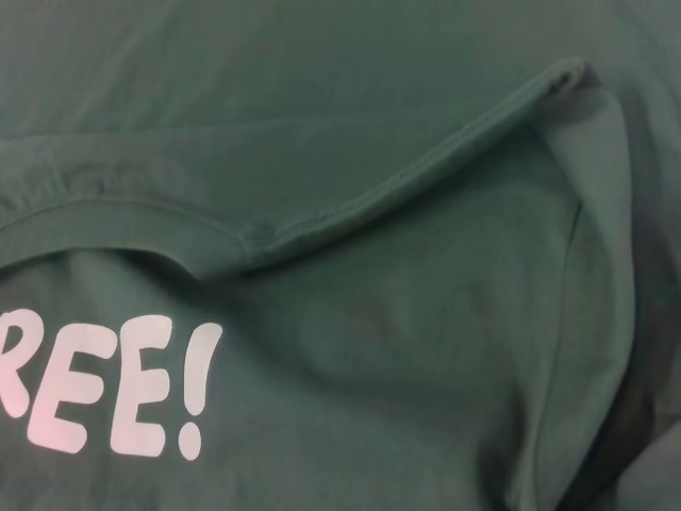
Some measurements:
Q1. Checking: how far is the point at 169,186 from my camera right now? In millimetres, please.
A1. It's roughly 310 millimetres from the lens.

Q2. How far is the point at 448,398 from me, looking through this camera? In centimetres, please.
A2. Approximately 22.2 centimetres.

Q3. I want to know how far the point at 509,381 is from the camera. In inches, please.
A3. Looks like 8.6 inches.

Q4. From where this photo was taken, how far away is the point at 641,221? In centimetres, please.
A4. Estimated at 22.7 centimetres.

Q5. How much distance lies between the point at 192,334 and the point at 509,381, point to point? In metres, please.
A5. roughly 0.127 metres

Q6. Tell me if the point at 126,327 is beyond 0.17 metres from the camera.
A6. Yes

